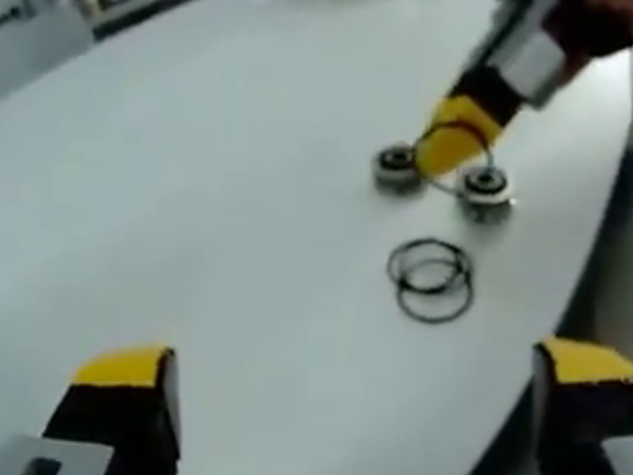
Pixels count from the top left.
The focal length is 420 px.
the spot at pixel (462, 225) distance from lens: 271 millimeters
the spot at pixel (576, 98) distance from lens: 350 millimeters
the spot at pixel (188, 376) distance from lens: 229 millimeters
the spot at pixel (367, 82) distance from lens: 450 millimeters
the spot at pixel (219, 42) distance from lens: 679 millimeters
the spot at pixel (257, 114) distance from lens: 441 millimeters
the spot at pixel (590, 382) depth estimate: 80 millimeters
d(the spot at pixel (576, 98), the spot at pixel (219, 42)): 586 millimeters
